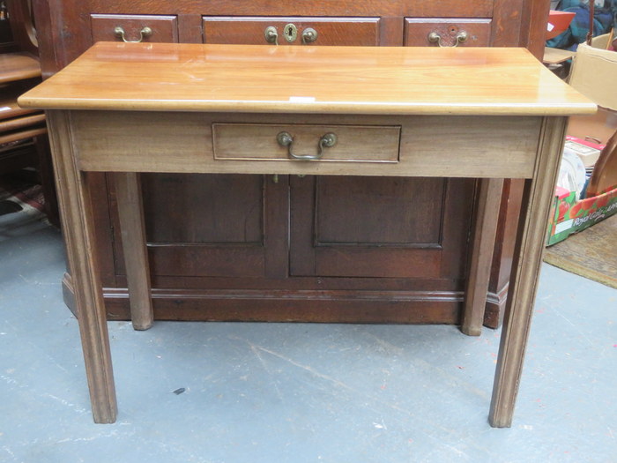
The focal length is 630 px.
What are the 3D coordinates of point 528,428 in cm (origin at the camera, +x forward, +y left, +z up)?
(158, -55, -49)

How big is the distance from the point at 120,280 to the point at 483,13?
130 centimetres

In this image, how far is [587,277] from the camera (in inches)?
89.9

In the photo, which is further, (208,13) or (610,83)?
(610,83)

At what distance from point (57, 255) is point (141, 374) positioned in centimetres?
84

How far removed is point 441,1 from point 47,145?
61.4 inches

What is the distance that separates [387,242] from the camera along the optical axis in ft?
6.29

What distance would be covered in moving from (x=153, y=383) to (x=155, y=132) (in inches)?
30.3

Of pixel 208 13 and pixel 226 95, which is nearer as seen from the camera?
pixel 226 95

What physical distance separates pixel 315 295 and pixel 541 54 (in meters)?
0.95

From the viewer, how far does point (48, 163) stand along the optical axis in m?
2.42

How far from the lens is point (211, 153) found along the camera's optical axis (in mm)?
1272

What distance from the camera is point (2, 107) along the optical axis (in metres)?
2.01

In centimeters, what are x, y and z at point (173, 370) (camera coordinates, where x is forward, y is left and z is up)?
(177, 38, -39)

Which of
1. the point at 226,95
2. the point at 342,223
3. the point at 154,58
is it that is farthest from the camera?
the point at 342,223

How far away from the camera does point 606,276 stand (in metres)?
2.29

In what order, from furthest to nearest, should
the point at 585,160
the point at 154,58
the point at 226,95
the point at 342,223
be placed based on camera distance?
the point at 585,160
the point at 342,223
the point at 154,58
the point at 226,95

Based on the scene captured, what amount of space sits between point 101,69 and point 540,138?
0.94 m

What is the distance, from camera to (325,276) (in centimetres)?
197

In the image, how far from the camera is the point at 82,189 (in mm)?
1328

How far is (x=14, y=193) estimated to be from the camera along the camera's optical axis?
2828 mm

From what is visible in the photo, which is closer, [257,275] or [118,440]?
[118,440]

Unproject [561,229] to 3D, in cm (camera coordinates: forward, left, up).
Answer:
(251, -101, 1)
